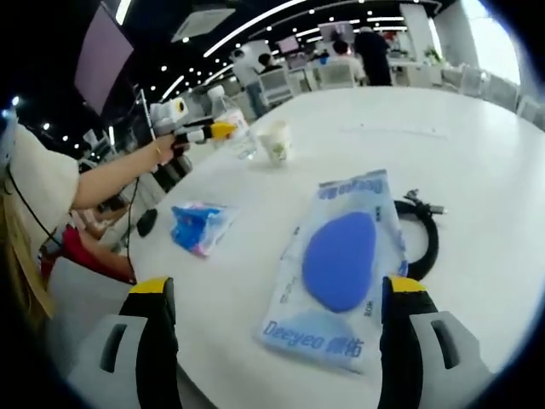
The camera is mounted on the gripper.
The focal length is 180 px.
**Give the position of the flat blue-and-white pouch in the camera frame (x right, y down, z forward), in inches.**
(2.5, 2.4, 6.3)

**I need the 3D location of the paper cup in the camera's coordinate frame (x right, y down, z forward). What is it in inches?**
(0.1, -4.6, 13.3)

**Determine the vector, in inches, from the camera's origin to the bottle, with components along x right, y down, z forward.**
(-3.0, -5.3, 13.4)

